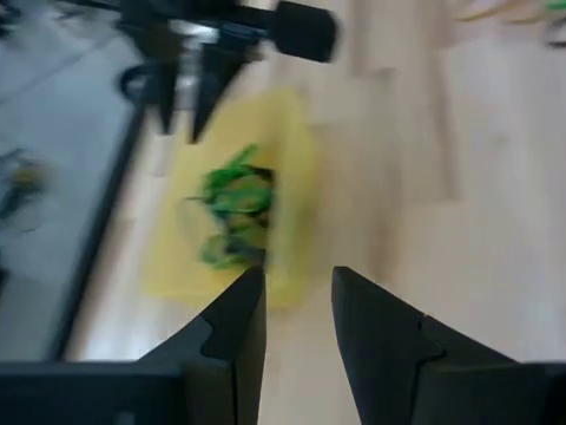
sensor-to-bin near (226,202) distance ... 356 millimetres
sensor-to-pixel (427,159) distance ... 306 millimetres
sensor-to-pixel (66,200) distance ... 2361 millimetres
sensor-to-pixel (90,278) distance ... 450 millimetres
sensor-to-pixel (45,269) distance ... 2110 millimetres
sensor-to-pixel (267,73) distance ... 463 millimetres
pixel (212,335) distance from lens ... 65 millimetres
